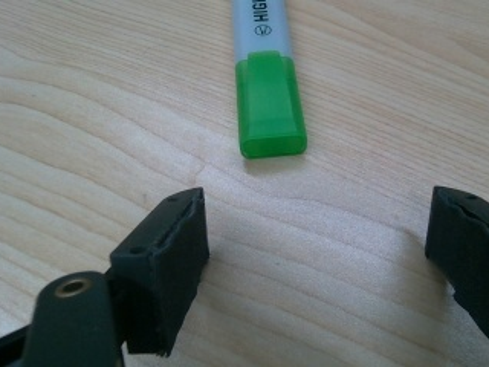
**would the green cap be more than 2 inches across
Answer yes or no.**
No.

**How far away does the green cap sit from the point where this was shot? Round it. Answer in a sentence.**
Its depth is about 5 inches.

